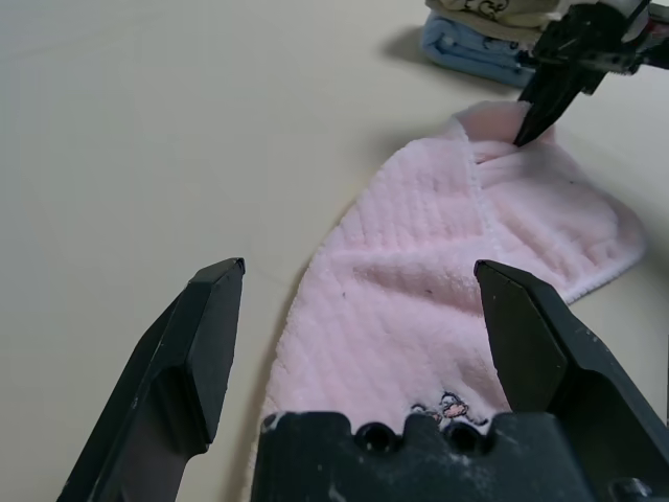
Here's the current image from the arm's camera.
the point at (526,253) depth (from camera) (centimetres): 29.8
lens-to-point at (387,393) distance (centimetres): 21.0
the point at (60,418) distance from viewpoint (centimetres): 18.9
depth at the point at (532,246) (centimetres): 30.6
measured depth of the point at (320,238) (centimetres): 28.1
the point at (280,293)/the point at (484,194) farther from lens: point at (484,194)
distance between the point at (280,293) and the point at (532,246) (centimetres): 19.1
